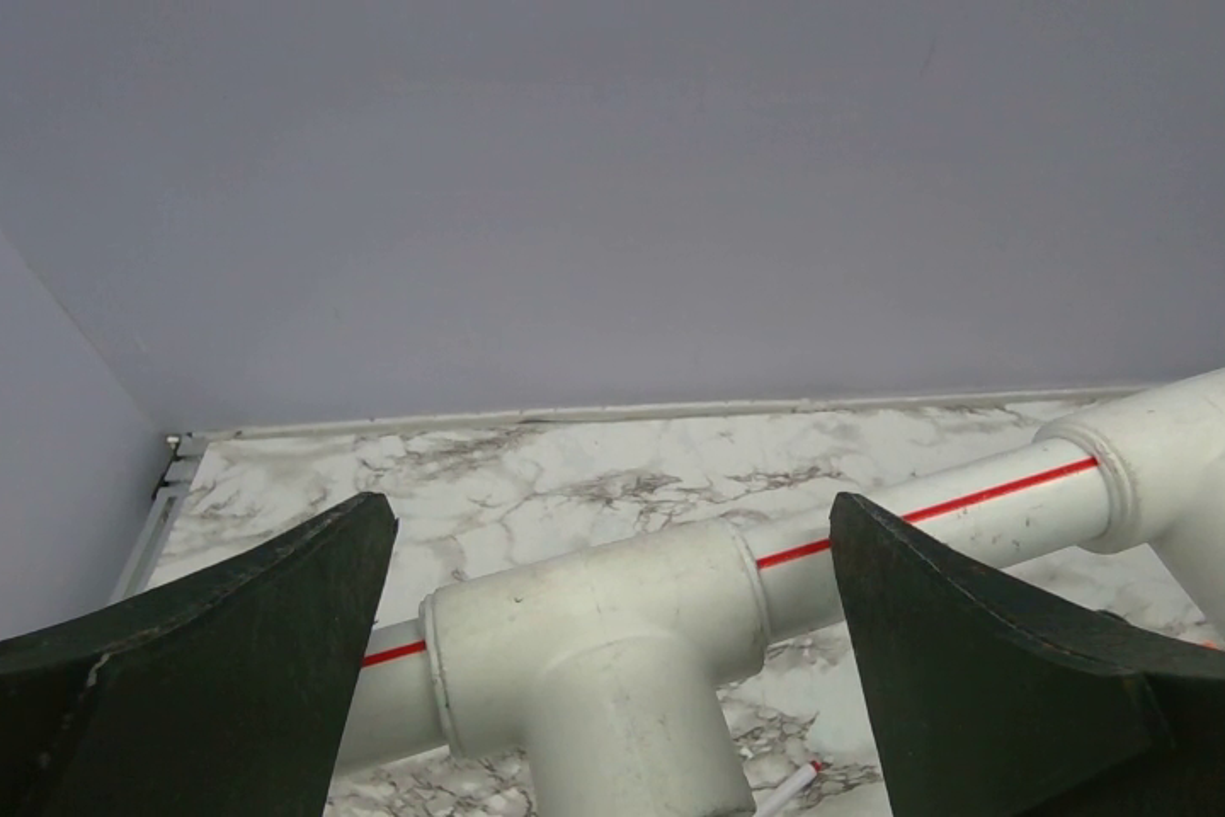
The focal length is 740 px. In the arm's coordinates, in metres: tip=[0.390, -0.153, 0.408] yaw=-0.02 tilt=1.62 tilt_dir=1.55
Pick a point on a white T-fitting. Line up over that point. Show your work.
White T-fitting: pixel (598, 654)
Going straight down, the gripper lands at: (609, 531)
Error right in the picture ≈ -0.001 m
Error up in the picture ≈ -0.028 m
Picture right, in the arm's axes = (cos(yaw), sin(yaw)) = (cos(-0.02), sin(-0.02)) = (1.000, -0.020)
Picture up, in the arm's axes = (-sin(yaw), cos(yaw)) = (0.020, 1.000)
Move = error right · picture right + error up · picture up = -0.001 · (1.000, -0.020) + (-0.028) · (0.020, 1.000) = (-0.002, -0.028) m
Target = tip + move = (0.390, -0.153) + (-0.002, -0.028) = (0.388, -0.181) m
Distance to move = √((-0.002)² + (-0.028)²) = 0.028 m
Lined up before moving (within 0.02 m)? 0.028 ≥ 0.02, so no
